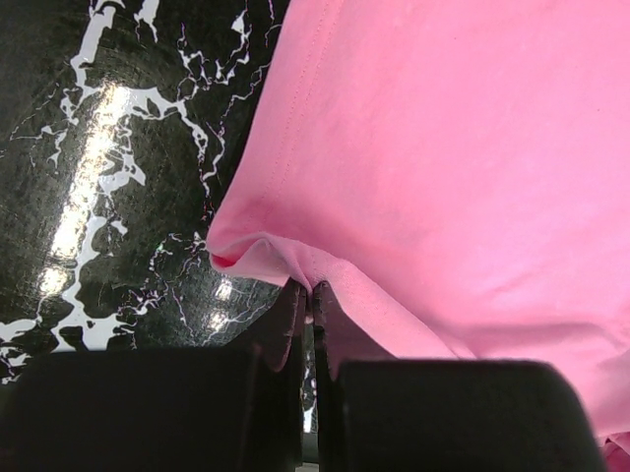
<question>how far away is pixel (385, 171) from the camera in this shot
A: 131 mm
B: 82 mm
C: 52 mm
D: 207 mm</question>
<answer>D: 207 mm</answer>
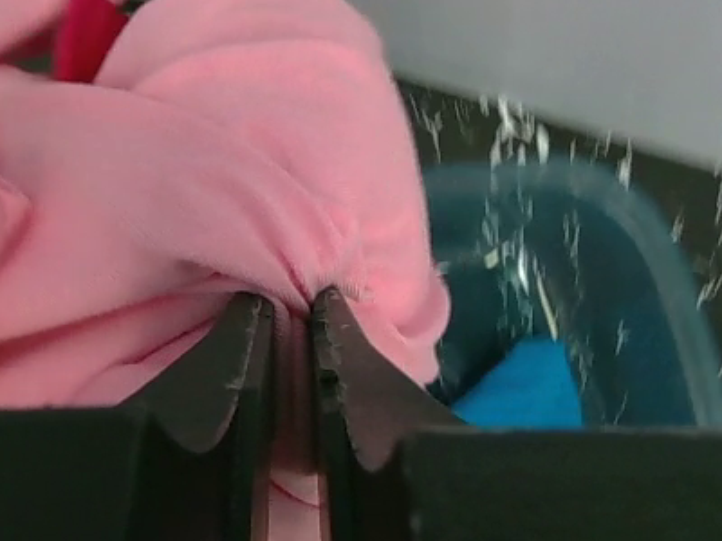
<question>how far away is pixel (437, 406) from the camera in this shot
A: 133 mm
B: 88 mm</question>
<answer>B: 88 mm</answer>
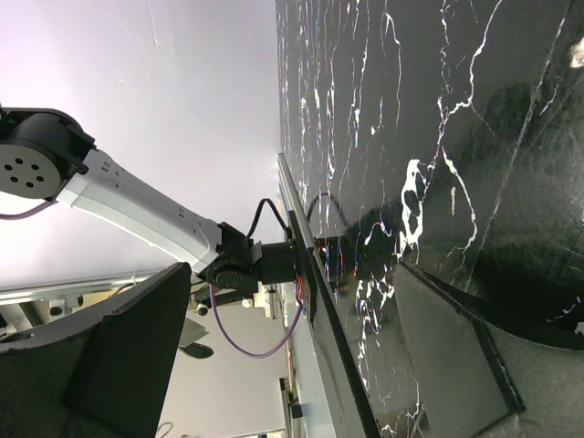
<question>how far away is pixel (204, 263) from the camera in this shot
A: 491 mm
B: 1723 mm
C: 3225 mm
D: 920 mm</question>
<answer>A: 491 mm</answer>
